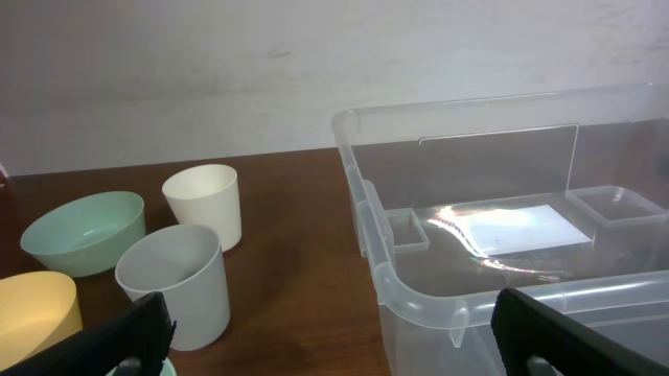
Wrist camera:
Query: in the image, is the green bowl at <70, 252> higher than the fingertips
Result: Yes.
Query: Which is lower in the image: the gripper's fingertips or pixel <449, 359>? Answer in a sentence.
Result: In the image, pixel <449, 359> appears lower than the gripper's fingertips.
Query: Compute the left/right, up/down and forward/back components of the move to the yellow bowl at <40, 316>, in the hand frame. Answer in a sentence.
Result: Your fingertips get to the yellow bowl at <40, 316> if you move the hand 10.6 inches to the left, 6.6 inches down and 6.0 inches forward.
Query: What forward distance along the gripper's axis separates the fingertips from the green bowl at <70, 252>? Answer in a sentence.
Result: To be level with the green bowl at <70, 252>, the gripper must still advance 7.7 inches.
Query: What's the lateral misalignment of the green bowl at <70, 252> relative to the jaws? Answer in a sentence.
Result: The side offset from the fingertips to the green bowl at <70, 252> works out to 10.2 inches to the left.
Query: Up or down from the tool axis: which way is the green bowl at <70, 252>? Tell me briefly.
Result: You'd move down.
